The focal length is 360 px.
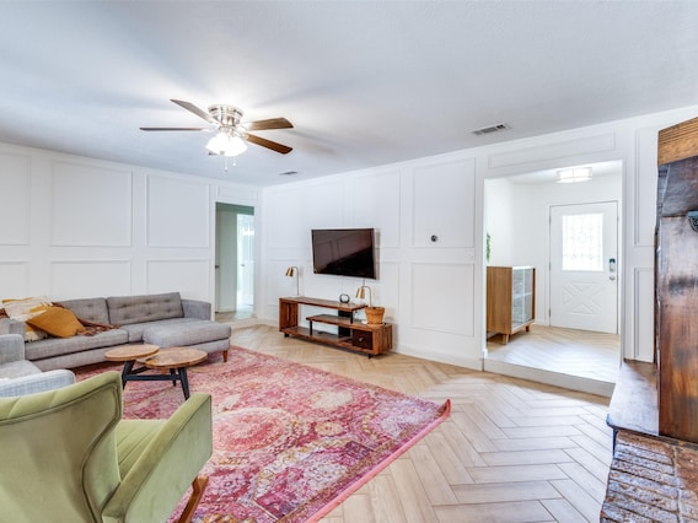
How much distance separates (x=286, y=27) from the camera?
183cm

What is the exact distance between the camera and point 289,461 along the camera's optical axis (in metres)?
2.16

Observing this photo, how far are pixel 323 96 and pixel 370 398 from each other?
244 cm

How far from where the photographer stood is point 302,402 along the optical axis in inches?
119

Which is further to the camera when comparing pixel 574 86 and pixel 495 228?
pixel 495 228

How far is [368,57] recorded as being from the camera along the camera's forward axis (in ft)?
6.86

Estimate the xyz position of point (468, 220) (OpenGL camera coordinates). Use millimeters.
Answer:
(1338, 458, -3984)

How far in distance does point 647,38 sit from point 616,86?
60 cm

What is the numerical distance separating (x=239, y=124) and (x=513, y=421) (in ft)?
10.0

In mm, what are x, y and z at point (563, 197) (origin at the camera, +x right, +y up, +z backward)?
(3438, 1032, -5693)

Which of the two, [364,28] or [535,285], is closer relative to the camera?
[364,28]

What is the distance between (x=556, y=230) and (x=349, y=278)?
3.48m

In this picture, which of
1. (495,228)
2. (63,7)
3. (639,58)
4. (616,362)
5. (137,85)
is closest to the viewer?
(63,7)

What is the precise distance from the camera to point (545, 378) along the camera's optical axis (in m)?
3.43

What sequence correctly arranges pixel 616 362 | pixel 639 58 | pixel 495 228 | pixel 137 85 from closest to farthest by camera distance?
1. pixel 639 58
2. pixel 137 85
3. pixel 616 362
4. pixel 495 228

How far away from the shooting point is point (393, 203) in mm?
4660

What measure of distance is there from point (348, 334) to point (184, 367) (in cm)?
243

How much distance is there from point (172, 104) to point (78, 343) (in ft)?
8.37

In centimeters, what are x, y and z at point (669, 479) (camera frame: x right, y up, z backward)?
(119, -81, -131)

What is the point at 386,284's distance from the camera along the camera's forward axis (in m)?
4.77

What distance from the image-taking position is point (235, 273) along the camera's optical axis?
7584 mm

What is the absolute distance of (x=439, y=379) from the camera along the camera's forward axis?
3585 mm
